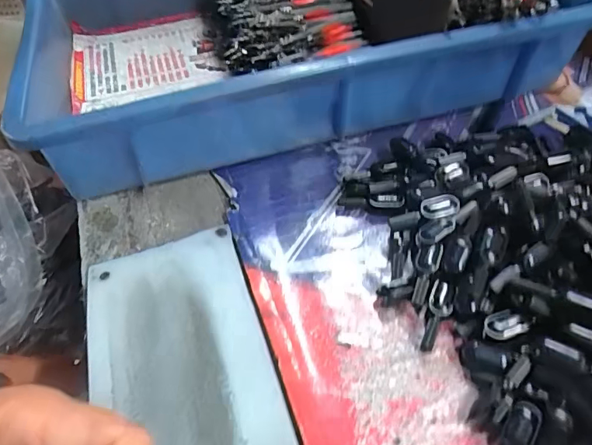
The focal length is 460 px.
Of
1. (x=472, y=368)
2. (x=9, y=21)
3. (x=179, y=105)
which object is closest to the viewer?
(x=472, y=368)

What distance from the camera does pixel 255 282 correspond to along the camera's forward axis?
276mm

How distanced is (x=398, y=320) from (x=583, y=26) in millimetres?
260

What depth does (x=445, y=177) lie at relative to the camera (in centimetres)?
30.7

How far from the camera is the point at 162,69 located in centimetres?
43.4

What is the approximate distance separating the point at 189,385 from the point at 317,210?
0.464 ft

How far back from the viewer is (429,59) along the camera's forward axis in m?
0.315

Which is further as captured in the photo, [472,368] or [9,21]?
[9,21]

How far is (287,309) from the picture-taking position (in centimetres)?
26.9

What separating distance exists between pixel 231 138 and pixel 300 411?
18.0 cm

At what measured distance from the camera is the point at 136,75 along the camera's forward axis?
432mm

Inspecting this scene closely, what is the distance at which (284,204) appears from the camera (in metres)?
0.320

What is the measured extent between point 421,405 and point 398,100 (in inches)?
8.20

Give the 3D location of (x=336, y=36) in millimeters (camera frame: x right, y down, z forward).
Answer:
(34, -155, 374)

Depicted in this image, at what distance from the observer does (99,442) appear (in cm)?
13.4

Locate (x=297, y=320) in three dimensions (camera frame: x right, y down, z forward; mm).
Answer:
(0, 55, 266)

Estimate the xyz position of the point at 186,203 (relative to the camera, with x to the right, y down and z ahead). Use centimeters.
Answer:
(-7.9, -1.4, 32.5)

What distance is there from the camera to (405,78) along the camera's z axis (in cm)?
32.4

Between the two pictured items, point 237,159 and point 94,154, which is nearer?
point 94,154

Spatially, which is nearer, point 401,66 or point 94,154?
point 94,154

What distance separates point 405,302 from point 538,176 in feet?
0.395

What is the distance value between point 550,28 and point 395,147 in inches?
5.28

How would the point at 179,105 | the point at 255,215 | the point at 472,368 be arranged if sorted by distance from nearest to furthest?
the point at 472,368 < the point at 179,105 < the point at 255,215
